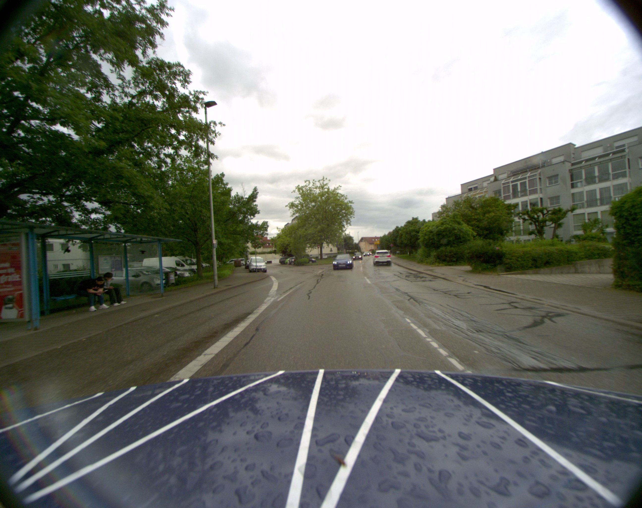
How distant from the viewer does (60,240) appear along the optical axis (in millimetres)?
6388

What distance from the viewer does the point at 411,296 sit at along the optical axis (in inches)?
326

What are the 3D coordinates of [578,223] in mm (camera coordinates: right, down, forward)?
(32568, -4129, 28606)

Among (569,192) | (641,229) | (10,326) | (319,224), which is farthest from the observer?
(319,224)

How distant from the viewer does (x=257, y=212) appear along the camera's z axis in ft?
52.7

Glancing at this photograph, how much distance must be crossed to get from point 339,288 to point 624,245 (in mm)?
9115

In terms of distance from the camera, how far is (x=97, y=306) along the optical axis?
280 inches

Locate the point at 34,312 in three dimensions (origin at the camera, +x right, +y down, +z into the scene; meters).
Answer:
(-6.54, 1.26, 5.13)

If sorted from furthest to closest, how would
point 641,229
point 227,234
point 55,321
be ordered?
point 227,234 > point 55,321 > point 641,229

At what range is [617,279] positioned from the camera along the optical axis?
6.48 meters

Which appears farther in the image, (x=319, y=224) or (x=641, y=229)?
(x=319, y=224)

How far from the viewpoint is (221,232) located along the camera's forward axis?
53.3 feet

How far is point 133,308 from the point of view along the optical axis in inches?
300

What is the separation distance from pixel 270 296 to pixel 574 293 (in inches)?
397

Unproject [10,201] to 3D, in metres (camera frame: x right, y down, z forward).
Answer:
(-10.54, -1.85, 7.63)

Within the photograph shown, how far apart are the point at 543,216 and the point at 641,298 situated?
27.7 metres

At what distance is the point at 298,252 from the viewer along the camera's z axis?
3567 centimetres

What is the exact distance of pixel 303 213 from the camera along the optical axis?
155 ft

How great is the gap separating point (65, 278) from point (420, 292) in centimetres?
1327

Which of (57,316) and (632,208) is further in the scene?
(57,316)

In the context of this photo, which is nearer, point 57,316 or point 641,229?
point 641,229

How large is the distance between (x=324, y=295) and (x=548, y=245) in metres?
14.1

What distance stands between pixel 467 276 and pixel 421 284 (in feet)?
12.7
